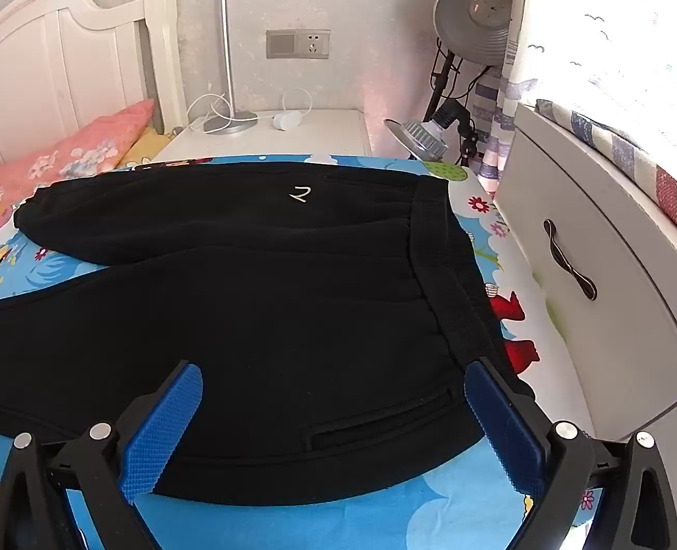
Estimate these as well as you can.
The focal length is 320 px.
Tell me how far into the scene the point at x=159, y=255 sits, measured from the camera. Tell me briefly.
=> Maybe 0.324 m.
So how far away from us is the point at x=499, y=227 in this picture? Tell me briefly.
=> Roughly 0.427 m from the viewpoint.
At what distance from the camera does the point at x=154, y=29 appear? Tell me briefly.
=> Somewhere near 0.566 m.
